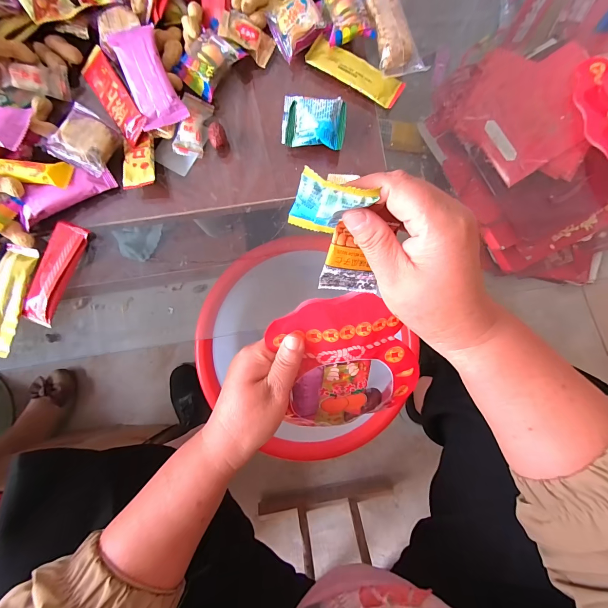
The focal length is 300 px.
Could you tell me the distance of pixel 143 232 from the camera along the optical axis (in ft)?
2.05

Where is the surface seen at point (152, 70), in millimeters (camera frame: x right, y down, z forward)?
(-142, -218, 279)

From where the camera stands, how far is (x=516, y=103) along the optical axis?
62.1 centimetres

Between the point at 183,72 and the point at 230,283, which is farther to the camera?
the point at 230,283

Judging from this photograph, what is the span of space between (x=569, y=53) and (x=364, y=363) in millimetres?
794

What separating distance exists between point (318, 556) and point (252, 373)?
70.7 cm

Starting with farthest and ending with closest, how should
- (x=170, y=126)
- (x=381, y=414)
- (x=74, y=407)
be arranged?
(x=74, y=407) → (x=381, y=414) → (x=170, y=126)

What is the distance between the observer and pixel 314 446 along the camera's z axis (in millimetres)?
492

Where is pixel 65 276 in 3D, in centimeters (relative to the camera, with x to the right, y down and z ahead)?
(-23.2, -2.7, 29.0)

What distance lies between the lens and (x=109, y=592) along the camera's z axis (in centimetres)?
20.6

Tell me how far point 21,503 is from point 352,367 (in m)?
0.32

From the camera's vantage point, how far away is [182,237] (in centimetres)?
65.4

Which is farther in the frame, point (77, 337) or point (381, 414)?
point (77, 337)

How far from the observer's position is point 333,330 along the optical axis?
0.26m

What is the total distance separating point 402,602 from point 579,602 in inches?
5.05

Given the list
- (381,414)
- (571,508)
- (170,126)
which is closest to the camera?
(571,508)

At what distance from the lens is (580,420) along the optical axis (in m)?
0.19

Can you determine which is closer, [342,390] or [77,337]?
[342,390]

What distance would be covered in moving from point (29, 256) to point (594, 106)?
60.2 cm

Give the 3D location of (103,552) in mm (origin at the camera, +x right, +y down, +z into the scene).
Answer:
(-148, 183, 220)

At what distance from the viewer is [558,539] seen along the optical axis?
211mm

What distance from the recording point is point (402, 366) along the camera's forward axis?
303 mm

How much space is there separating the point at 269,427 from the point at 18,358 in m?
0.81
